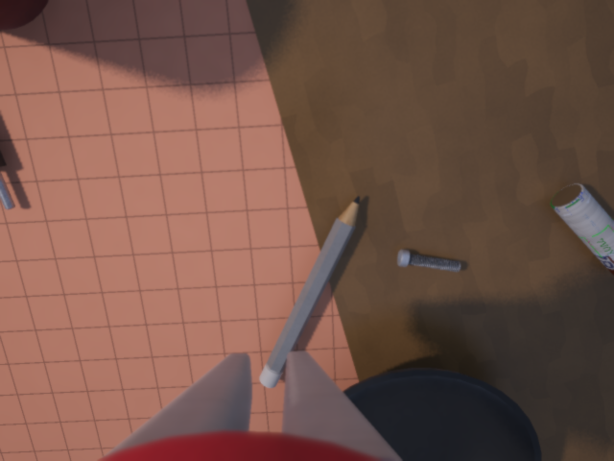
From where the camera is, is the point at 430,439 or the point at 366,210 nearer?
the point at 366,210

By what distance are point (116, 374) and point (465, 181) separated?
0.633ft

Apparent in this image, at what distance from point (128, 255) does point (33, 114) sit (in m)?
0.07

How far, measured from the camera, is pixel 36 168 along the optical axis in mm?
188

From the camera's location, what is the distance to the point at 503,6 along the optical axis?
0.553 feet

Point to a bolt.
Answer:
(426, 261)

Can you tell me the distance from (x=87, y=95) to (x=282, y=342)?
13.6 centimetres

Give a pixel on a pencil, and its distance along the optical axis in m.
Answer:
(310, 294), 0.195 m

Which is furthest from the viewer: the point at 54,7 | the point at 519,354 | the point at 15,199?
the point at 519,354

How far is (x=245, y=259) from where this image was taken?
0.657 feet

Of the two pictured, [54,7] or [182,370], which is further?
[182,370]

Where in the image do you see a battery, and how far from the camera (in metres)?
[587,221], 0.180 metres

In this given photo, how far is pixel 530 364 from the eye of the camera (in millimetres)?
216

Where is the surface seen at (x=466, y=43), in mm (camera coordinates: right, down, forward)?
(64, -75, 172)

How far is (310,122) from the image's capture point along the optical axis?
7.14 inches

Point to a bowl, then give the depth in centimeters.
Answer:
(444, 417), 22.1 centimeters

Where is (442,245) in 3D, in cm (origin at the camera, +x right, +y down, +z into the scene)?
(6.2, 0.7, 19.8)

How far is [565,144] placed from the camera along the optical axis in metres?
0.18

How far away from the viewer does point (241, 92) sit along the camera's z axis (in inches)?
7.02

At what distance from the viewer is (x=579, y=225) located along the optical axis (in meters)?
0.18

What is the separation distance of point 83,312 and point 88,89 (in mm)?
104
